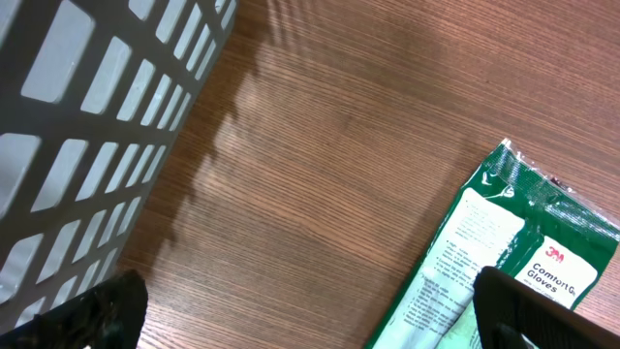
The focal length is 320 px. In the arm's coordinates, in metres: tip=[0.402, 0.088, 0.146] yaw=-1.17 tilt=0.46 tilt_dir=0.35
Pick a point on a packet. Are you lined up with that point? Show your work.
Packet: pixel (519, 226)
Going straight down, the gripper lands at: (304, 218)
Gap right in the picture ≈ 0.168 m
Gap up in the picture ≈ -0.004 m
Picture right, in the arm's axes = (cos(yaw), sin(yaw)) = (cos(-1.17), sin(-1.17)) = (0.390, -0.921)
Picture up, in the arm's axes = (-sin(yaw), cos(yaw)) = (0.921, 0.390)
Move = gap right × picture right + gap up × picture up = 0.168 × (0.390, -0.921) + (-0.004) × (0.921, 0.390) = (0.062, -0.156) m
Target = tip + move = (0.402, 0.088) + (0.062, -0.156) = (0.464, -0.068) m
Distance to move = √(0.062² + (-0.156)²) = 0.168 m
Lined up (within 0.02 m)? 0.168 ≥ 0.02, so no
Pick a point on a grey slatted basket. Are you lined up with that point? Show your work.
Grey slatted basket: pixel (107, 61)
Going straight down, the gripper lands at: (304, 218)
Gap right in the picture ≈ -0.076 m
Gap up in the picture ≈ 0.075 m
Picture right, in the arm's axes = (cos(yaw), sin(yaw)) = (cos(-1.17), sin(-1.17)) = (0.390, -0.921)
Picture up, in the arm's axes = (-sin(yaw), cos(yaw)) = (0.921, 0.390)
Move = gap right × picture right + gap up × picture up = -0.076 × (0.390, -0.921) + 0.075 × (0.921, 0.390) = (0.039, 0.099) m
Target = tip + move = (0.402, 0.088) + (0.039, 0.099) = (0.441, 0.187) m
Distance to move = √(0.039² + 0.099²) = 0.106 m
Lined up (within 0.02 m)? 0.106 ≥ 0.02, so no
